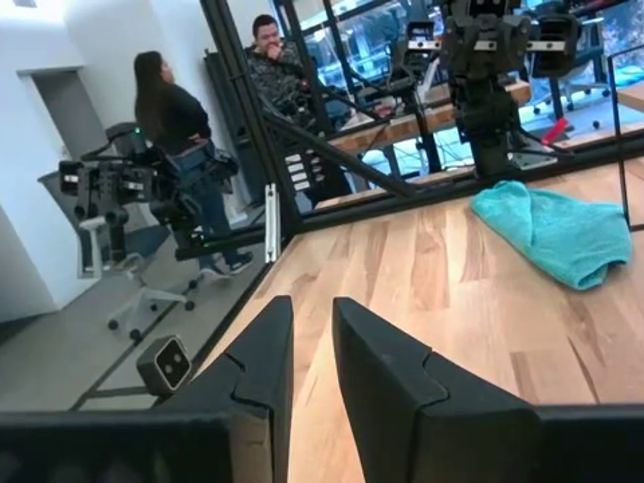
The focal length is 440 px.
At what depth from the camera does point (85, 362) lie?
2.624 metres

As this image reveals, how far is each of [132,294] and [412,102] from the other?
2774 mm

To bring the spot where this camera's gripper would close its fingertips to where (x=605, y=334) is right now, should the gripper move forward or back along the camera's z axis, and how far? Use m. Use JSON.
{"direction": "forward", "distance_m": 0.248}

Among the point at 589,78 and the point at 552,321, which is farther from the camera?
the point at 589,78

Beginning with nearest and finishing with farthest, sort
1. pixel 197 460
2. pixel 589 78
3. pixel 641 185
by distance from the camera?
pixel 197 460 → pixel 641 185 → pixel 589 78

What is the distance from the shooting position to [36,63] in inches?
156.93

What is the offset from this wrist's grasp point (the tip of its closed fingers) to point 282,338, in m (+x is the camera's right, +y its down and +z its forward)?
(-0.008, 0.000, -0.029)

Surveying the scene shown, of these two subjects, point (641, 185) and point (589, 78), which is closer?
point (641, 185)

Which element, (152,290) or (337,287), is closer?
(337,287)

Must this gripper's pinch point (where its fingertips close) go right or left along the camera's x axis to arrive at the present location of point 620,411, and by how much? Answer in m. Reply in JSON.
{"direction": "right", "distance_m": 0.026}

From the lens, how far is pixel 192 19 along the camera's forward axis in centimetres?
479.2

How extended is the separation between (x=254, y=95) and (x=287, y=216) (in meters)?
0.223

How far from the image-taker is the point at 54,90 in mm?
4347

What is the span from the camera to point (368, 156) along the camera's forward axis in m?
1.824

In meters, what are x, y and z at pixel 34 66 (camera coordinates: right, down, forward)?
(-2.767, -1.687, 3.946)

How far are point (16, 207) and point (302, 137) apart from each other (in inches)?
147.09

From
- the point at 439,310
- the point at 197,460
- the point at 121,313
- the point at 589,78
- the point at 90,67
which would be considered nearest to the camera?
the point at 197,460

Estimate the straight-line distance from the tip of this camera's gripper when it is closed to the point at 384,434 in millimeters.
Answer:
38

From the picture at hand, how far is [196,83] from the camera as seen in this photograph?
4.673m

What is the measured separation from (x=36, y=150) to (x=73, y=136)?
737mm

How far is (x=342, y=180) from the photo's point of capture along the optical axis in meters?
1.997

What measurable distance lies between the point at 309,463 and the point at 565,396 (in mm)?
184

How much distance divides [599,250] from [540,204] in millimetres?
177

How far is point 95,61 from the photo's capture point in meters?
4.495

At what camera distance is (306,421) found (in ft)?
1.186

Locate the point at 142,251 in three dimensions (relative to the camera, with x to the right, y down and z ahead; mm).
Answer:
(-1185, 66, 2802)

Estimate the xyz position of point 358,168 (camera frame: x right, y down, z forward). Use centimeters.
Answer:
(6.1, -12.4, 75.5)
